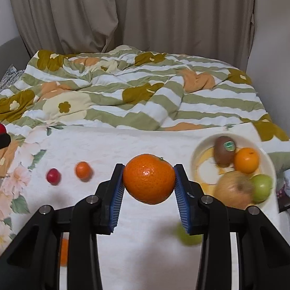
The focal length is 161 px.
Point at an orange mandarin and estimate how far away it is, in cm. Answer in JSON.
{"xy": [149, 178], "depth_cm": 9.8}
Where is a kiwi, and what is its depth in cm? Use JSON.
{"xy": [222, 150], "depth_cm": 29.3}
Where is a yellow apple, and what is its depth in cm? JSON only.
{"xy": [233, 189], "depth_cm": 21.1}
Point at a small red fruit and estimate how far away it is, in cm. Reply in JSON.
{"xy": [54, 175], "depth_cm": 28.3}
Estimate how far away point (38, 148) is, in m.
0.355
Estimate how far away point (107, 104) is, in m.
0.750
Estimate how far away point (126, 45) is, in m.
1.225
